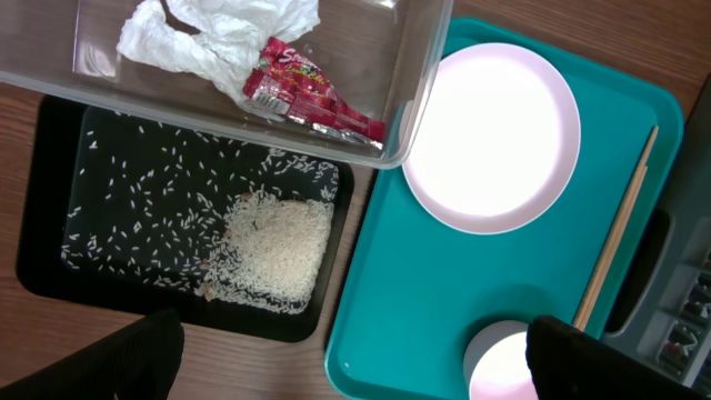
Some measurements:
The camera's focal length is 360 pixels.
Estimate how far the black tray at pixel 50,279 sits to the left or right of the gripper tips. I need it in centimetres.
left: 29.6
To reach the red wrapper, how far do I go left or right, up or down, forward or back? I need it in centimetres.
left: 5.9, up: 2.0 and forward: 26.4
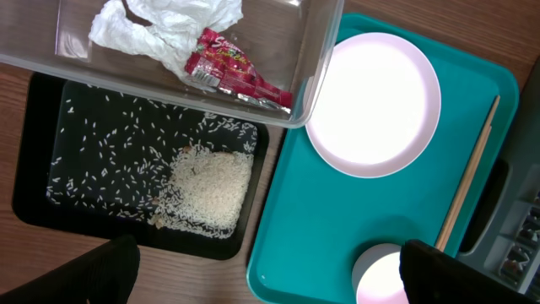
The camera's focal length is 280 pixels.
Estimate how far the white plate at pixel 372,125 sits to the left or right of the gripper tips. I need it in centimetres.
right: 13.9
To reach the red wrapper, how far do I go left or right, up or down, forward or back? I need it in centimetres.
left: 5.9, up: 2.1 and forward: 26.5
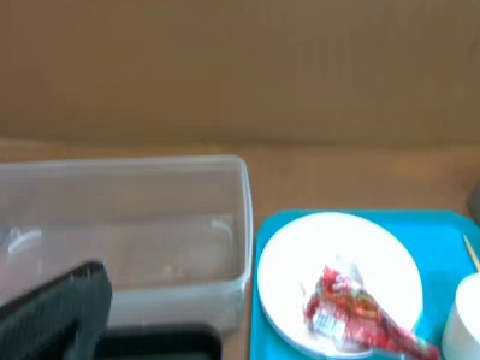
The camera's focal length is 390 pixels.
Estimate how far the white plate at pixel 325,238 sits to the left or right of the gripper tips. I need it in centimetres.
right: 3.4
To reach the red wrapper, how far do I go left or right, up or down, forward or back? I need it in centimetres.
right: 4.8, down: 25.2 and forward: 20.2
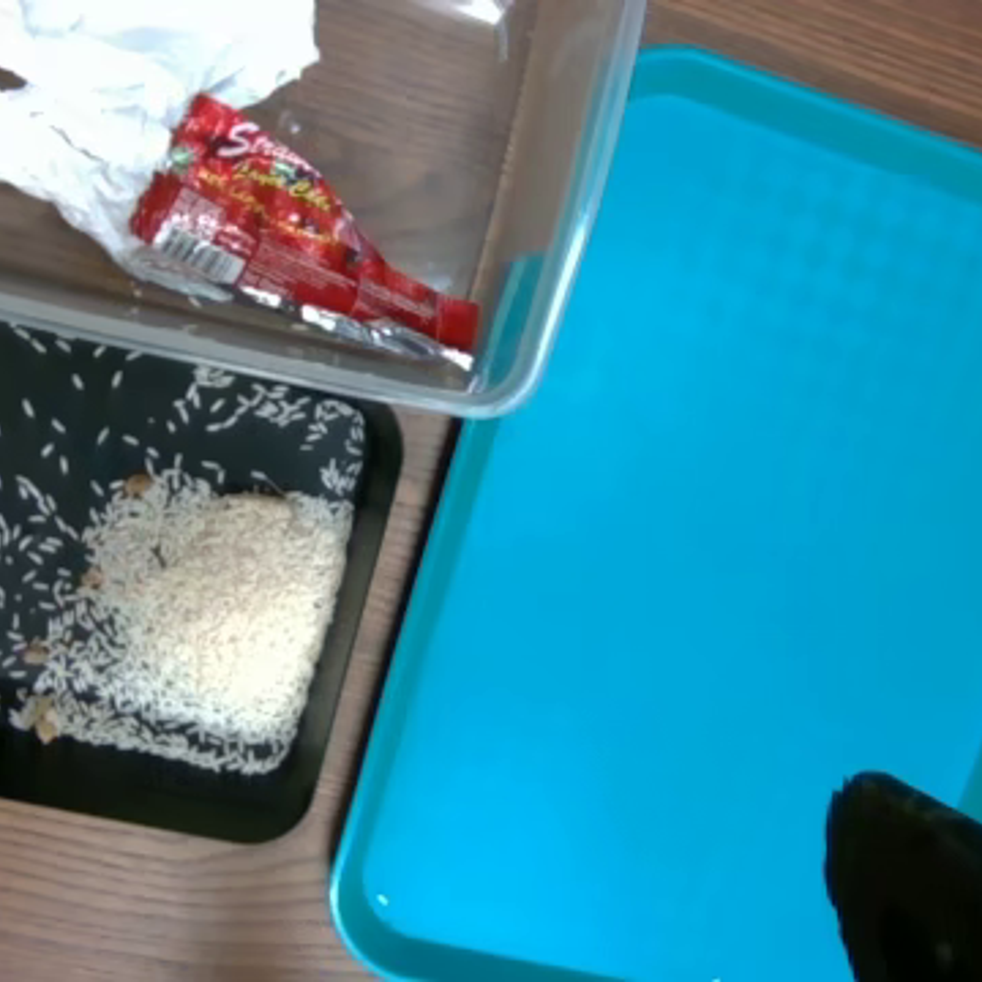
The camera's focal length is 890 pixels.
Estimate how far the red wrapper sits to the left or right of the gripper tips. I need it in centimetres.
left: 6.0
